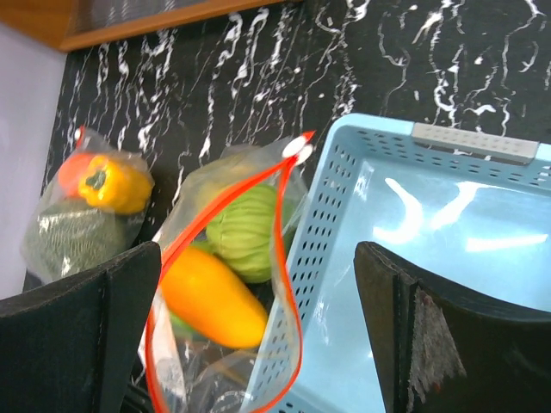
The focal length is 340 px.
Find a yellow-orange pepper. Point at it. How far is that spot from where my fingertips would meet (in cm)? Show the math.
Where the fingertips would meet: at (257, 247), depth ~ 14.9 cm
Yellow-orange pepper: at (114, 187), depth ~ 42.7 cm
Ahead = object depth - fingertip depth = 42.7 - 14.9 = 27.8 cm
Right of the fingertips ~ -19.7 cm
Down from the fingertips ~ -4.5 cm
Distance = sqrt(ahead**2 + right**2 + down**2) = sqrt(27.8**2 + (-19.7)**2 + (-4.5)**2) = 34.4 cm
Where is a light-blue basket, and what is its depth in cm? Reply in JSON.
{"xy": [456, 200], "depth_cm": 30.7}
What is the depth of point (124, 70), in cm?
55.5
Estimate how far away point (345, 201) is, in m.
0.348
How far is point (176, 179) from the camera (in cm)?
47.4
